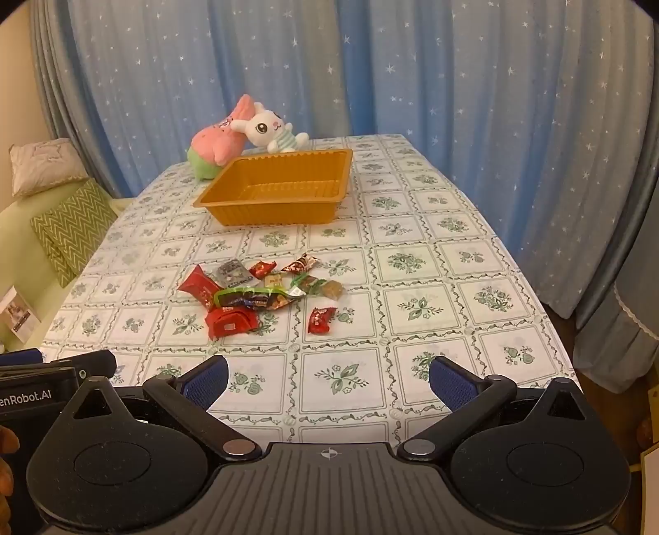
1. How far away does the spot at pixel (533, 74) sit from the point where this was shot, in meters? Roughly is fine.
about 0.60 m
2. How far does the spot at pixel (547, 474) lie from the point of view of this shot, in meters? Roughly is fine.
about 0.04 m
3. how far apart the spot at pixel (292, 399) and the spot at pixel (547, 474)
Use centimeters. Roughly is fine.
about 28 cm
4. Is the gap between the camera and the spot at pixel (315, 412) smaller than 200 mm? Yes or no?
no
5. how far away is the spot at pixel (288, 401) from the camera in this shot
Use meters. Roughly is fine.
about 0.29 m
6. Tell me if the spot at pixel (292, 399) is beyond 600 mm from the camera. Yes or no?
no
